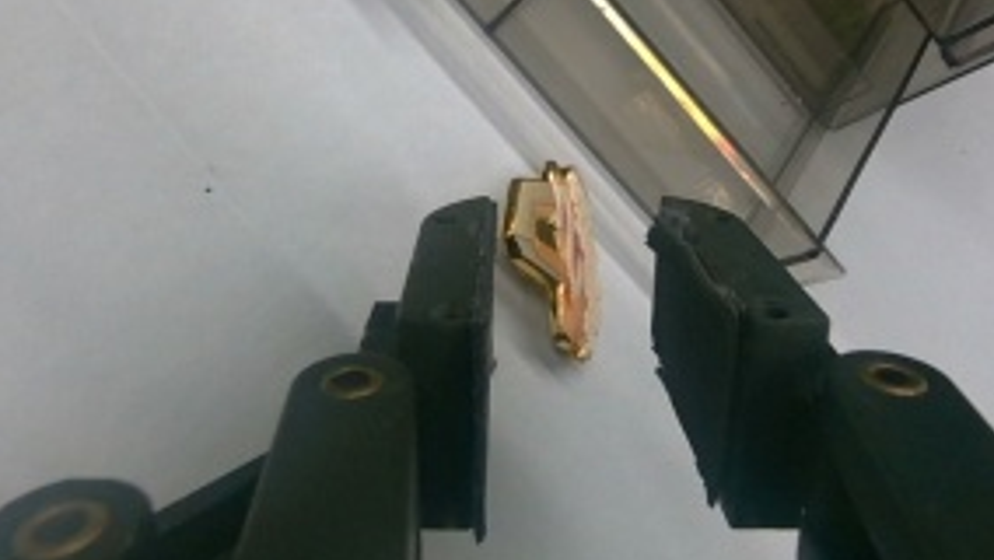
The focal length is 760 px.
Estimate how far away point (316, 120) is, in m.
0.13
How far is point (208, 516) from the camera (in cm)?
6.3
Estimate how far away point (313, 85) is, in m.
0.13
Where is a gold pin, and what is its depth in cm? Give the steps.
Pixel: (547, 225)
Endpoints: (539, 181), (568, 354)
Size in pixels = √((568 − 539)² + (354 − 181)²) = 175 px
Physical size ≈ 3.2 cm
Distance = focal length × physical size / size in pixels = 760 × 3.2 / 175 = 13.9 cm
